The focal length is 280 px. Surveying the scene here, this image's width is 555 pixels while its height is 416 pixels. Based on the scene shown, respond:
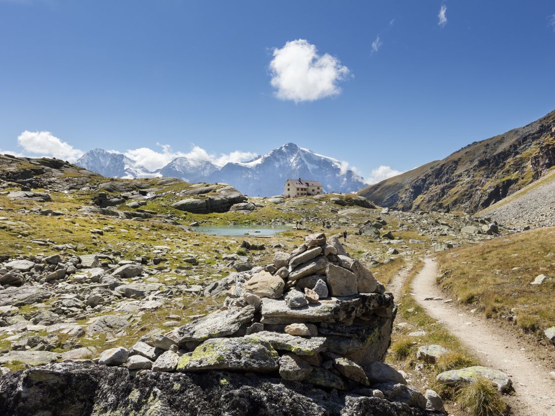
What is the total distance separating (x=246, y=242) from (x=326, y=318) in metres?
38.4

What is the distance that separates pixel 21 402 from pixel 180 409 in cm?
500

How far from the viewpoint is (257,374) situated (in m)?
8.86

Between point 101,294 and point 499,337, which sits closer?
point 499,337

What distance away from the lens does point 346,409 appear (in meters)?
8.39

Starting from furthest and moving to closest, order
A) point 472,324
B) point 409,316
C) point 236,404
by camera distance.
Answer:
point 409,316
point 472,324
point 236,404

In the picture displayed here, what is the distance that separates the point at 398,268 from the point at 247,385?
36.2 meters

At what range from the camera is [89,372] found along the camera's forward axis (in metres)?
9.20

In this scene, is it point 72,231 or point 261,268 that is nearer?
point 261,268

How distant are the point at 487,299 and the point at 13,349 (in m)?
29.1

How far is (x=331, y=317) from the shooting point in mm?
10749

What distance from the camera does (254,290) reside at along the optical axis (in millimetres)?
12480

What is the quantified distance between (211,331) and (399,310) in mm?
20005

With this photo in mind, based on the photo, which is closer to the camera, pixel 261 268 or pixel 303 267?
pixel 303 267

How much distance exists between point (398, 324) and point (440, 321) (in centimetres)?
289

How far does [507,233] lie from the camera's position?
72963 mm

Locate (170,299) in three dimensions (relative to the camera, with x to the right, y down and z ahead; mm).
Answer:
(-8218, 7035, 20986)

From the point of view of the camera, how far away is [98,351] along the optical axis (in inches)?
518

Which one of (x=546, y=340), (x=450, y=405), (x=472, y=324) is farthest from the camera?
(x=472, y=324)

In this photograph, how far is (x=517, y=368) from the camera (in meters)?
13.6

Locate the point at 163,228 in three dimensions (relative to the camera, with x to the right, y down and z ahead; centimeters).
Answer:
(-2318, 435, 5560)

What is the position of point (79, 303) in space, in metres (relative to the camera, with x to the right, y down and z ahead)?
(-13.23, 6.44, 18.18)

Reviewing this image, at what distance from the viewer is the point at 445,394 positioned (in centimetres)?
1231
